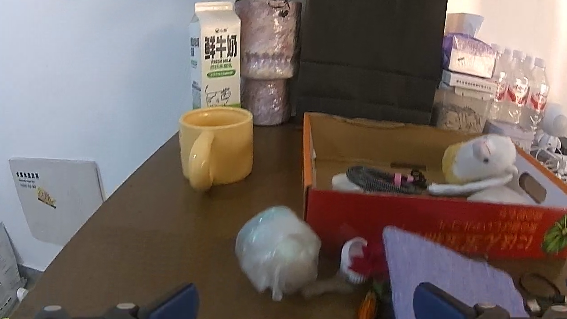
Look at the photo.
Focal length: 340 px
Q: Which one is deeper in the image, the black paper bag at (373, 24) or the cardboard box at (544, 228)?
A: black paper bag
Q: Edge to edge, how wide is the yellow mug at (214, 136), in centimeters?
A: 9.2
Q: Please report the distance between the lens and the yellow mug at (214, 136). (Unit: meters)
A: 0.380
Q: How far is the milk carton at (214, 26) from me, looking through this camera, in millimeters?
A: 491
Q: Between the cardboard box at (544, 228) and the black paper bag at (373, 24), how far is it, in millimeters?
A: 440
